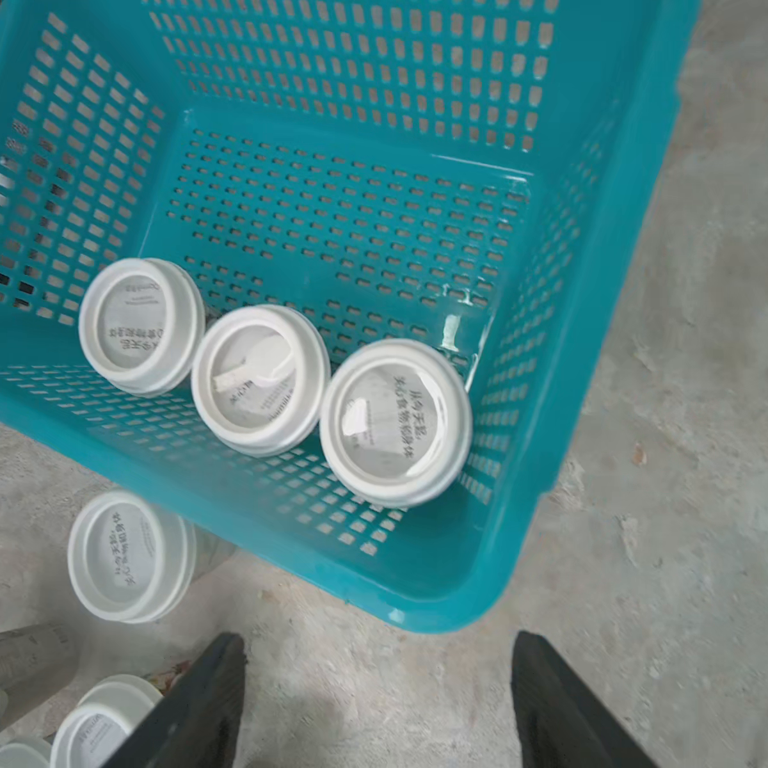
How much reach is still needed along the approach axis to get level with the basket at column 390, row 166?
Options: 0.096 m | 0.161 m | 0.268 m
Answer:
0.268 m
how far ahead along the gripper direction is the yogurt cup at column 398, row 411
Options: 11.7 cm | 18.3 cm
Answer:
11.7 cm
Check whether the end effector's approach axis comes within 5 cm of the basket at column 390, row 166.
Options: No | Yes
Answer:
No
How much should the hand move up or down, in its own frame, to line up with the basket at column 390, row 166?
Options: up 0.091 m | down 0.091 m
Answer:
up 0.091 m
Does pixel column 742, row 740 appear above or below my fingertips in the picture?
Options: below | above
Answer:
below
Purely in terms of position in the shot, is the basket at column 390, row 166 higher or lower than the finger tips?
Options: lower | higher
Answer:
higher
